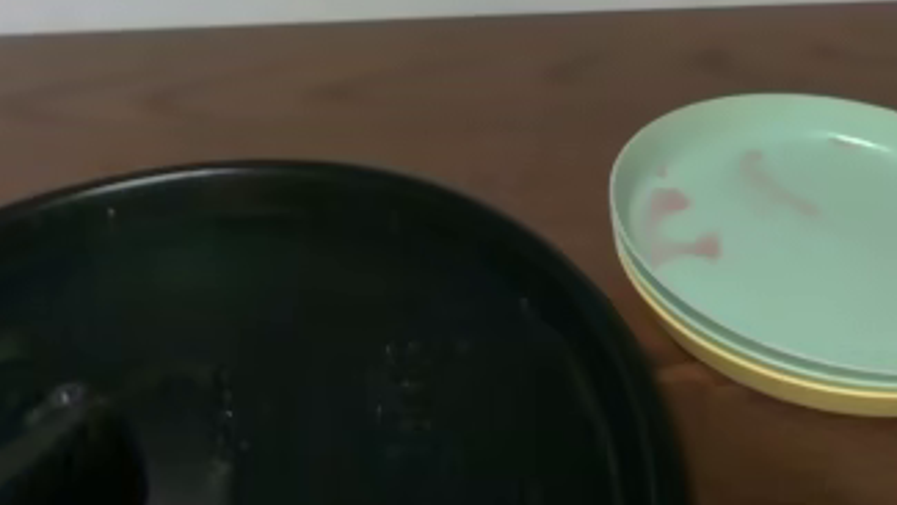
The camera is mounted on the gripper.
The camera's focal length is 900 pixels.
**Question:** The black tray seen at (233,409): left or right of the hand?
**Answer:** Left

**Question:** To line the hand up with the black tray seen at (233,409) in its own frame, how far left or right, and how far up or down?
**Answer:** Left: 115 millimetres, then down: 150 millimetres

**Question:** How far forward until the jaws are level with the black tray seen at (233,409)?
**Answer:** 173 millimetres

